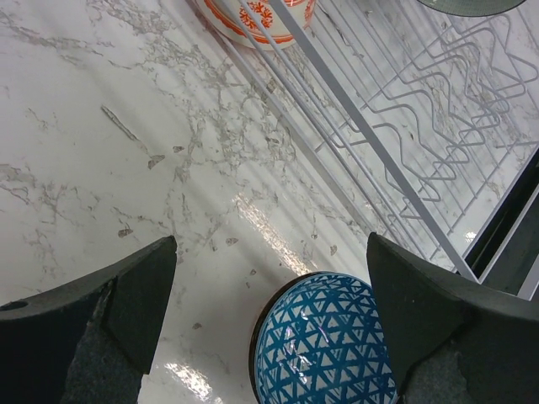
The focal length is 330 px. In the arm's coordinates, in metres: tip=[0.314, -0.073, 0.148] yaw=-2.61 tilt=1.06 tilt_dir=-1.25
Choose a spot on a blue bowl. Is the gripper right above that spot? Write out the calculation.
Blue bowl: at (318, 351)
Spot straight below the gripper: (213, 247)
Error right in the picture ≈ 0.058 m
Error up in the picture ≈ -0.070 m
Picture right, in the arm's axes = (cos(yaw), sin(yaw)) = (cos(-2.61), sin(-2.61)) = (-0.862, -0.507)
Picture up, in the arm's axes = (-sin(yaw), cos(yaw)) = (0.507, -0.862)
Move = error right × picture right + error up × picture up = 0.058 × (-0.862, -0.507) + (-0.070) × (0.507, -0.862) = (-0.085, 0.031) m
New position = tip + move = (0.314, -0.073) + (-0.085, 0.031) = (0.229, -0.042) m
Distance to move = √((-0.085)² + 0.031²) = 0.090 m
Lined up (within 0.02 m)? 0.090 ≥ 0.02, so no
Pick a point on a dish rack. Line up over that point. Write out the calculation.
Dish rack: at (407, 100)
Spot straight below the gripper: (213, 247)
Error right in the picture ≈ 0.225 m
Error up in the picture ≈ 0.172 m
Picture right, in the arm's axes = (cos(yaw), sin(yaw)) = (cos(-2.61), sin(-2.61)) = (-0.862, -0.507)
Picture up, in the arm's axes = (-sin(yaw), cos(yaw)) = (0.507, -0.862)
Move = error right × picture right + error up × picture up = 0.225 × (-0.862, -0.507) + 0.172 × (0.507, -0.862) = (-0.107, -0.262) m
New position = tip + move = (0.314, -0.073) + (-0.107, -0.262) = (0.207, -0.335) m
Distance to move = √((-0.107)² + (-0.262)²) = 0.283 m
Lined up to begin with (within 0.02 m)? 0.283 ≥ 0.02, so no
